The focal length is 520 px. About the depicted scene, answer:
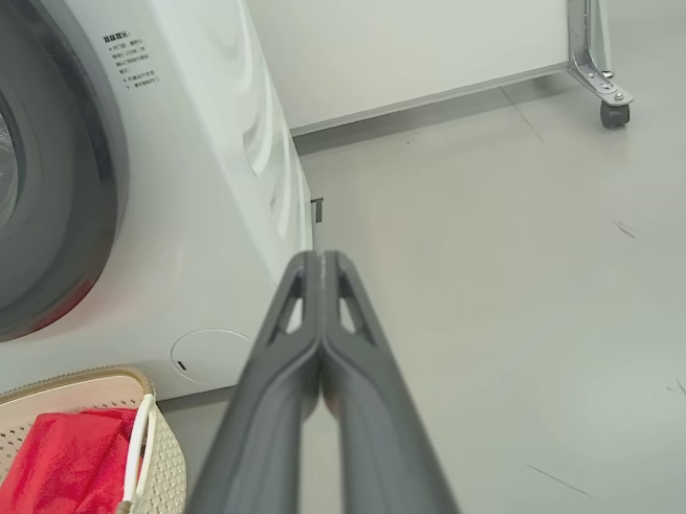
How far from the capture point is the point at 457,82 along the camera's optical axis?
1106 millimetres

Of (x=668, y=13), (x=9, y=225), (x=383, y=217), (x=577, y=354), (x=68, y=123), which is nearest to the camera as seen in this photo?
(x=68, y=123)

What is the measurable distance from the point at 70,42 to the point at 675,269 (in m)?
0.704

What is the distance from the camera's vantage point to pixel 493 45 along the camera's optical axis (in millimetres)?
1065

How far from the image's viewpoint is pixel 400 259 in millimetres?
824

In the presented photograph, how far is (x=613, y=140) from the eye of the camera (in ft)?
3.013

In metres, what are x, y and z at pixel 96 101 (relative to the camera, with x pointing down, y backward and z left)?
(-0.126, -0.394, 0.198)

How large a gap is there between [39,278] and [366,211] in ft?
1.965

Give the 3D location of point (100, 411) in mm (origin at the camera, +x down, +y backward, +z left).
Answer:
(179, -566, 283)

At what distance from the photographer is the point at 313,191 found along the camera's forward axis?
109.0 centimetres

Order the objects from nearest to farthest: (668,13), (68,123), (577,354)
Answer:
(68,123) → (577,354) → (668,13)

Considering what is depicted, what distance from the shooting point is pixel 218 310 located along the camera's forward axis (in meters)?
0.575

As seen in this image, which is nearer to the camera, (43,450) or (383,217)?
(43,450)

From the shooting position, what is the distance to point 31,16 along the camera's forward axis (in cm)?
35.5

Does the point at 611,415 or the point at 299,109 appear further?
the point at 299,109

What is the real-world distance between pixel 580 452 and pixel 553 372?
0.330 feet

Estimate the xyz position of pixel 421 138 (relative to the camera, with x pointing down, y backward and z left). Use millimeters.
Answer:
(-260, -1142, -166)

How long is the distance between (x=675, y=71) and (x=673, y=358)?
716mm

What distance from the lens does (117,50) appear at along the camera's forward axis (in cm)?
40.9

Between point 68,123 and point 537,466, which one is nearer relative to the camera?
point 68,123

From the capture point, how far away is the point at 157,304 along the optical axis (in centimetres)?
56.1

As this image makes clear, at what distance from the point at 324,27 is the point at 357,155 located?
0.906 feet

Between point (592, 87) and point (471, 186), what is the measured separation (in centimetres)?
32.0
